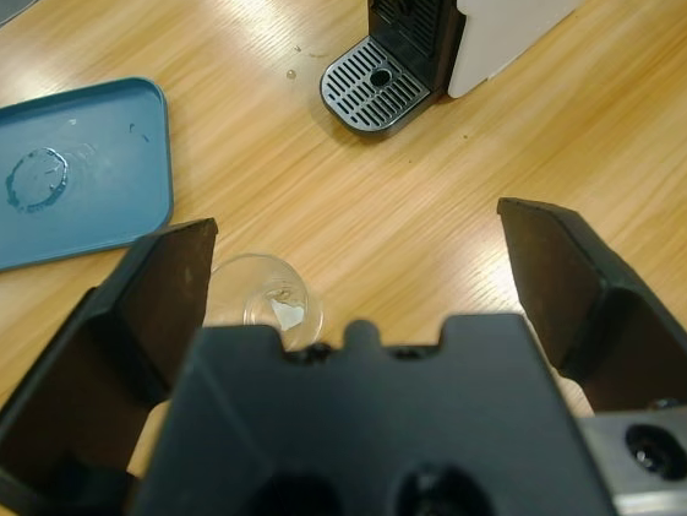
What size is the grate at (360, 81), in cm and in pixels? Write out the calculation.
Physical size ~ 8.3 cm
Opposite edges: (337, 60), (401, 120)
Size in the image = sqrt((401 - 337)**2 + (120 - 60)**2) = 88 px
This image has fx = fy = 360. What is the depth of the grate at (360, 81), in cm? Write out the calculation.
Depth = focal length * physical size / size in the image = 360 * 8.3 / 88 = 34.0 cm
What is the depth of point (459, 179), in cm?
32.4
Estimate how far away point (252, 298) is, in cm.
30.8
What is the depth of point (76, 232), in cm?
32.9
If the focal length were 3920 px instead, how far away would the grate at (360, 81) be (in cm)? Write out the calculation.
Depth = focal length * physical size / size in the image = 3920 * 8.3 / 88 = 369.7 cm
